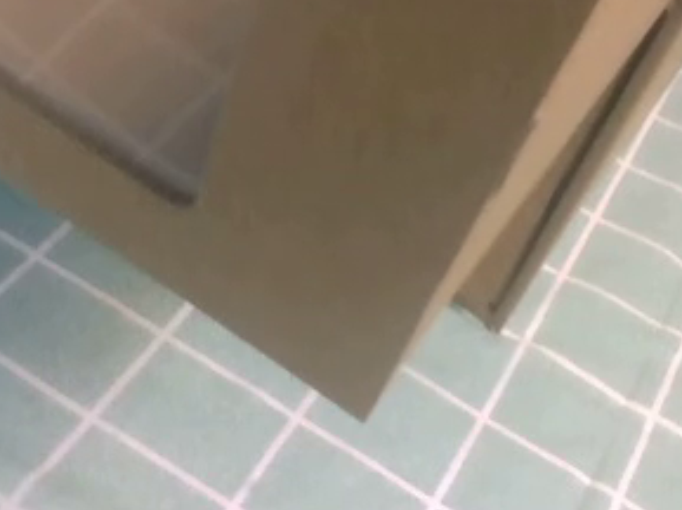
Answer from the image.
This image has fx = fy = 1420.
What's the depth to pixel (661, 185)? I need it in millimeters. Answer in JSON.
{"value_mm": 542}

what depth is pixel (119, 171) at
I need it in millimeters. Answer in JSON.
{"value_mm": 252}

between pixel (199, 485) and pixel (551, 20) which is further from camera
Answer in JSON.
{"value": "pixel (199, 485)"}

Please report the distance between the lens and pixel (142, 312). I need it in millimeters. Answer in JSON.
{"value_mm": 427}

